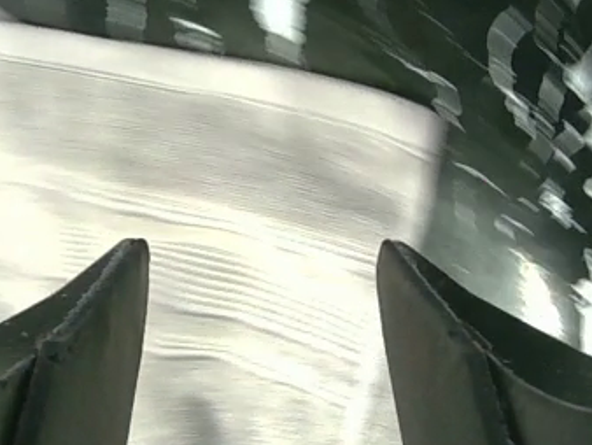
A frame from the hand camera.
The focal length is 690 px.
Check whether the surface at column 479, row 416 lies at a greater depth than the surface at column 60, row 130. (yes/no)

no

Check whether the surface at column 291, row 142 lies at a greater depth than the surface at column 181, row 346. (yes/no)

no

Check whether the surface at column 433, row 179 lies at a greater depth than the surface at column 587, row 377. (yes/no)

yes

